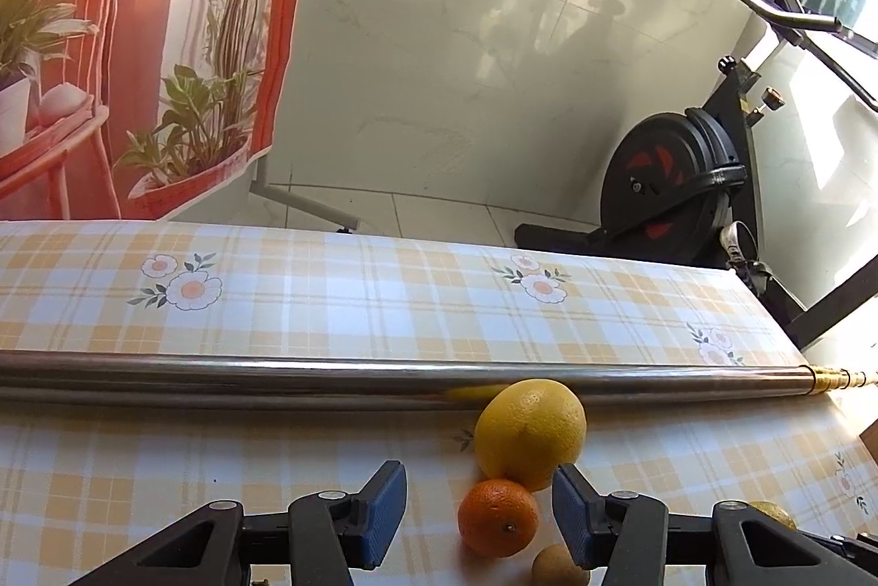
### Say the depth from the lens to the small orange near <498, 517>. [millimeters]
214

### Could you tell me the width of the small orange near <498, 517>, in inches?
1.5

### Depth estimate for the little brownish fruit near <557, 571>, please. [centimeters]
21.3

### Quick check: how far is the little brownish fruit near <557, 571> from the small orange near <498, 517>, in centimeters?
3.9

